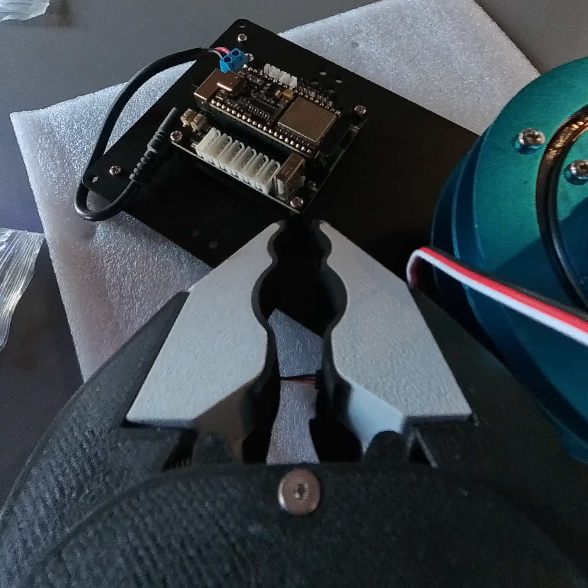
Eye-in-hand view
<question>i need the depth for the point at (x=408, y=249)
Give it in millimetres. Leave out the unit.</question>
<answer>153</answer>
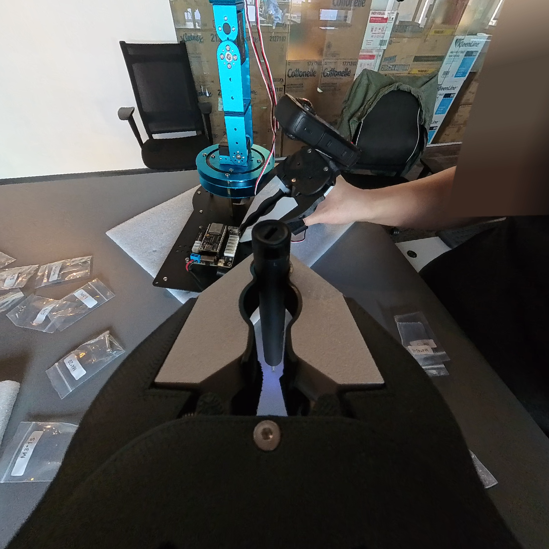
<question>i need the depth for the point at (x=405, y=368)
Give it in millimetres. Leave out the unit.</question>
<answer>68</answer>
